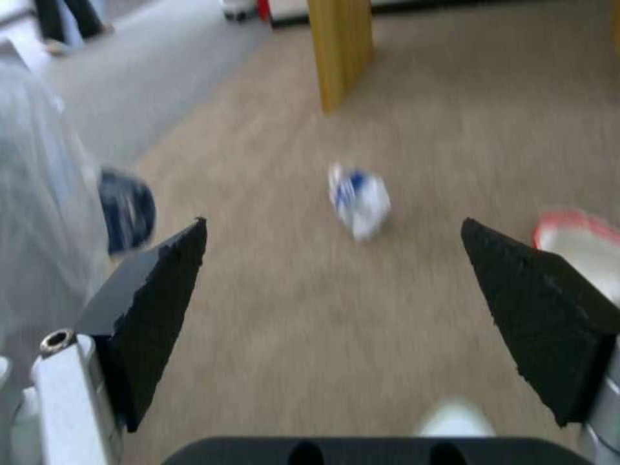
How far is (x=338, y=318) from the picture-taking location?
487mm

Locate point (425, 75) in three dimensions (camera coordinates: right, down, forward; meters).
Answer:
(0.346, -0.349, 0.929)

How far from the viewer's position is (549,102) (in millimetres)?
703

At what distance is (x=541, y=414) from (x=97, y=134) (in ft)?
5.049

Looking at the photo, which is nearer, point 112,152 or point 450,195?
point 450,195

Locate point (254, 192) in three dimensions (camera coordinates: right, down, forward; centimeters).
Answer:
(-13.1, -6.9, 74.7)

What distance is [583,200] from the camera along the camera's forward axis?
0.510 meters

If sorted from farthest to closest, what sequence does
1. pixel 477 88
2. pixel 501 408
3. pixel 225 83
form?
pixel 225 83 → pixel 477 88 → pixel 501 408

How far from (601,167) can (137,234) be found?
76.0 centimetres

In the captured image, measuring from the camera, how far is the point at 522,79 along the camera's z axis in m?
0.794

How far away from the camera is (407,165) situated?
0.680 meters

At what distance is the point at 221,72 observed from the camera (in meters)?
1.410

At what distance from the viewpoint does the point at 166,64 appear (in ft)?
5.724

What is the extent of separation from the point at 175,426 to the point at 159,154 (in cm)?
75.1

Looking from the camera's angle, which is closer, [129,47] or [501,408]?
[501,408]

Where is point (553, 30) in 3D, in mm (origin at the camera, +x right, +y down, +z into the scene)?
(721, -446, 920)

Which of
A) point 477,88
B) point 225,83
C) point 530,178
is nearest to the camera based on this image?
point 530,178

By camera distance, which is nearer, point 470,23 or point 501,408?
point 501,408

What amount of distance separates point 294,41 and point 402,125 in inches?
33.76

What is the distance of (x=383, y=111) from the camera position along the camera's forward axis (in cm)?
84.9

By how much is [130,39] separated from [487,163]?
9.158 feet

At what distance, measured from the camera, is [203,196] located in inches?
31.00

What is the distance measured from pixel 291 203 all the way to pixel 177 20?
248.6 cm
